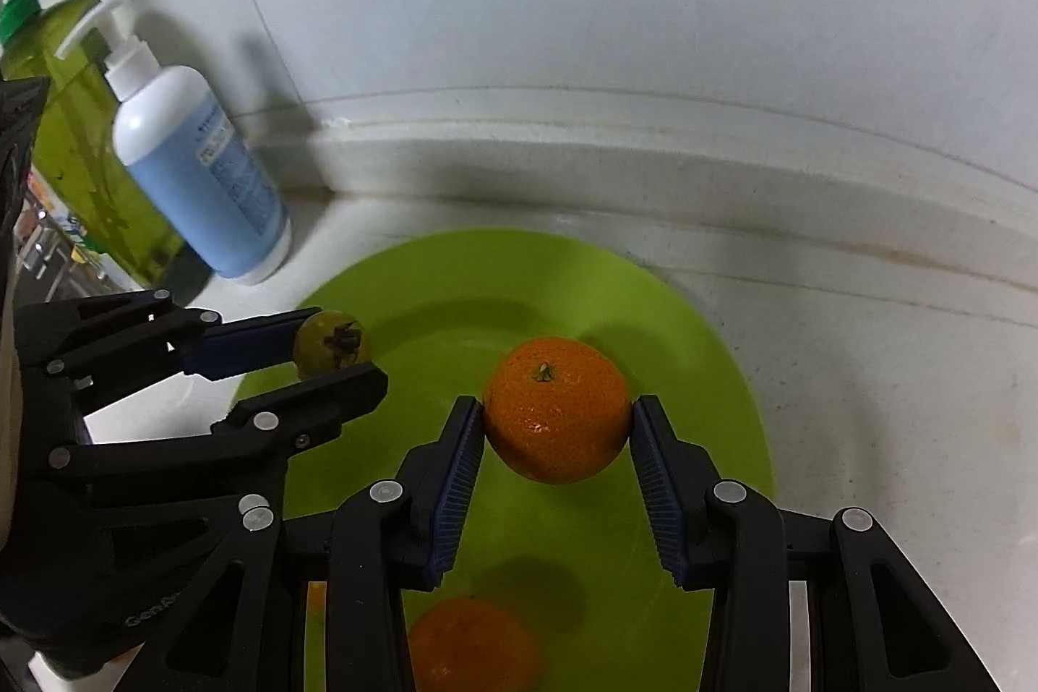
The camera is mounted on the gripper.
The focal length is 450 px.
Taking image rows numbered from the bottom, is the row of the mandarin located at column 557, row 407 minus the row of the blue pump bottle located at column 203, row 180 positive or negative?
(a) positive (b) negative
(b)
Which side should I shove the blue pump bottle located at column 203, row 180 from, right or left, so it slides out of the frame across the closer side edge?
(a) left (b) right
(b)
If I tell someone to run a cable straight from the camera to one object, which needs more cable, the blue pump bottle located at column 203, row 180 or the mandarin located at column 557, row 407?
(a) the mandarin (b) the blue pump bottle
(b)
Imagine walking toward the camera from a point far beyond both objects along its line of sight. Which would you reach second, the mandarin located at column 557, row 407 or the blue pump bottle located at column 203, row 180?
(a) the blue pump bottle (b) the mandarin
(b)
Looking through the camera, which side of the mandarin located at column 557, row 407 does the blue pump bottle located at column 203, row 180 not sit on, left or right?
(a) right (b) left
(a)
